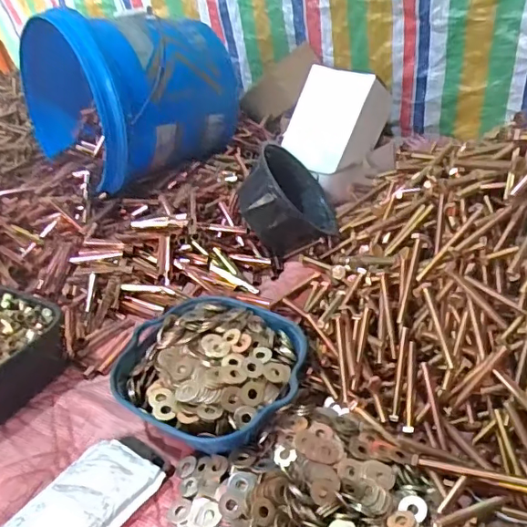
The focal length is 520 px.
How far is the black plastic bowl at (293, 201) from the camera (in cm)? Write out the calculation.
Endpoints: (268, 143), (333, 236)
Real size ~ 17.2 cm
Size in pixels = sqrt((333 - 268)**2 + (236 - 143)**2) = 113 px
Distance = focal length * real size / size in pixels = 520 * 17.2 / 113 = 79.2 cm
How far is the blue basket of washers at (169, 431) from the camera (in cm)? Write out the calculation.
Endpoints: (137, 326), (291, 403)
Real size ~ 19.2 cm
Size in pixels = sqrt((291 - 137)**2 + (403 - 326)**2) = 172 px
Distance = focal length * real size / size in pixels = 520 * 19.2 / 172 = 58.0 cm
